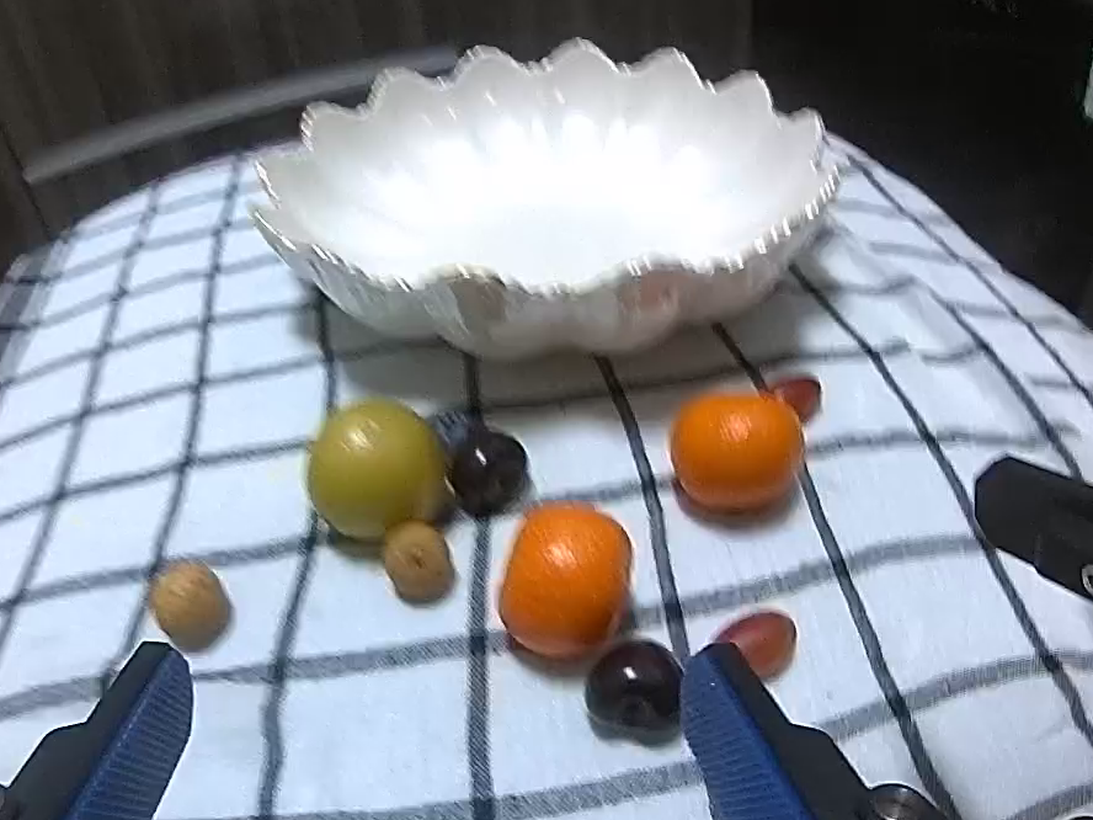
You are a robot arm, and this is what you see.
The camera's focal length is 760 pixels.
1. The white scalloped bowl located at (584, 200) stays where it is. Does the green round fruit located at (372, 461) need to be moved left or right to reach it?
right
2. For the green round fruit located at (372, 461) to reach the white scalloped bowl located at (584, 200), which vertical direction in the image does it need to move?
up
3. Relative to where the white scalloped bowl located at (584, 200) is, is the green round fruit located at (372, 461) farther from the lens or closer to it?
closer
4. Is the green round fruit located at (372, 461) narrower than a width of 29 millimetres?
nope
